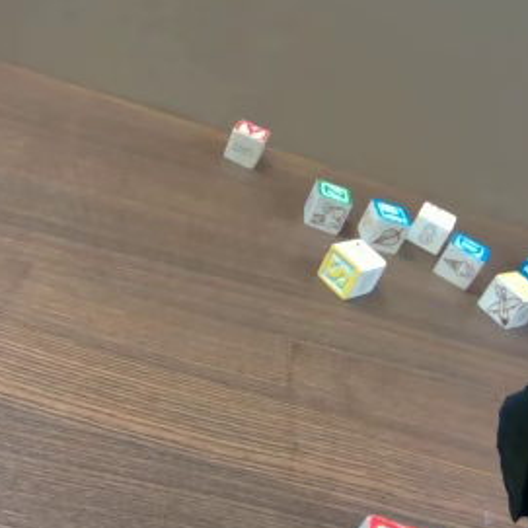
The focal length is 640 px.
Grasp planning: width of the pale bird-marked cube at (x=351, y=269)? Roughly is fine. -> It's about 39 mm across.
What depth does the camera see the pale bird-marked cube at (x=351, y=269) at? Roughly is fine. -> About 436 mm.
